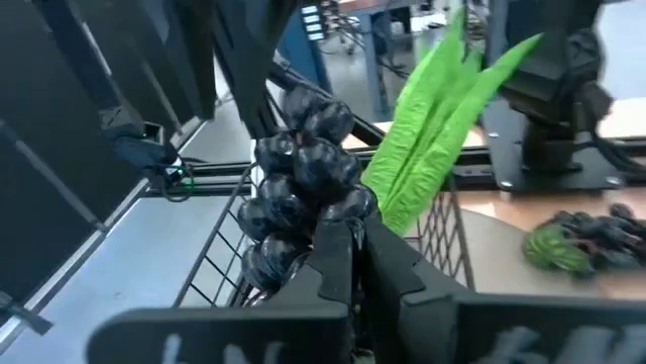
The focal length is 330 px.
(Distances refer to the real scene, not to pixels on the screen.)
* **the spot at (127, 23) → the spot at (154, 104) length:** 0.53 m
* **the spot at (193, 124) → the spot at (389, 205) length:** 2.63 m
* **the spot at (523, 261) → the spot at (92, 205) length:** 2.19 m
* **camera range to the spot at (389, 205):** 0.30 m
